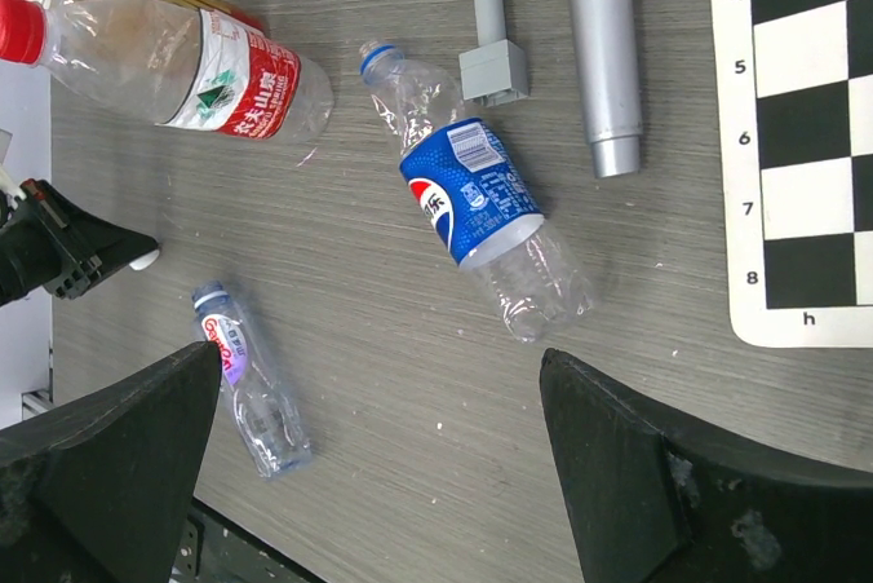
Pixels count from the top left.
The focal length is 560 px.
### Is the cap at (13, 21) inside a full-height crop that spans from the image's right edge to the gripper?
no

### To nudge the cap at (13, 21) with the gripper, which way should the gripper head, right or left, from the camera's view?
left

